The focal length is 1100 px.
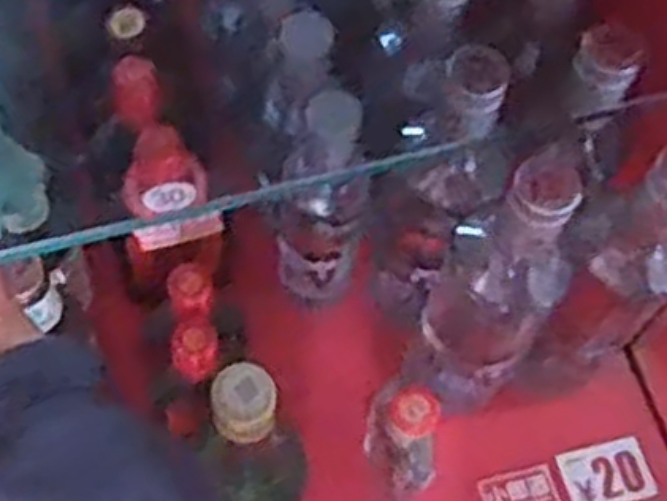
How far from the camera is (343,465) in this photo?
75.7cm

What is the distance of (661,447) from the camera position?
2.620ft

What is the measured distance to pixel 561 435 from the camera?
79.0cm

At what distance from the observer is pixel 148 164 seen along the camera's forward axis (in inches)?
25.72

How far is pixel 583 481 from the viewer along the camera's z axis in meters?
0.785

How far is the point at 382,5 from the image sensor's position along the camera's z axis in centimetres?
66.3

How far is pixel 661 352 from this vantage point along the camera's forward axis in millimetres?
824

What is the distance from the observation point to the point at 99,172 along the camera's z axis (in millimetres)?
744

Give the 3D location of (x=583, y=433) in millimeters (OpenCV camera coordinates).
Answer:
(168, 125, 795)

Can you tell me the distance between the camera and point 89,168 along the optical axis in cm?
74.1
